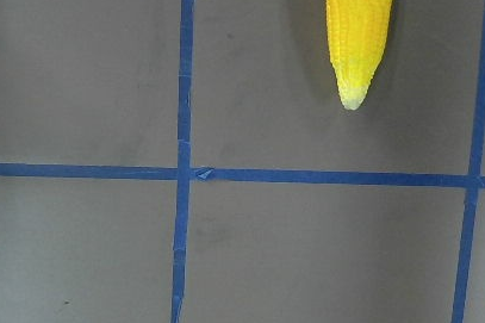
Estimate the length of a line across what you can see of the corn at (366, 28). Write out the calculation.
Actual size ≈ 4.3 cm
Edges: (327, 28), (389, 28)
Apparent size = 389 - 327 = 62 px
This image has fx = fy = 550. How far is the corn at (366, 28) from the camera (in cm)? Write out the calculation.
Depth = focal length × actual size / apparent size = 550 × 4.3 / 62 = 38.1 cm
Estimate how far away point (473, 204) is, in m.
0.453
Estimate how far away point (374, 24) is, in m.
0.391
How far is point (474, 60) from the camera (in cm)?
43.5
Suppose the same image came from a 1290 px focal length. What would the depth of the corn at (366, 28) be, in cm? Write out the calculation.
Depth = focal length × actual size / apparent size = 1290 × 4.3 / 62 = 89.5 cm
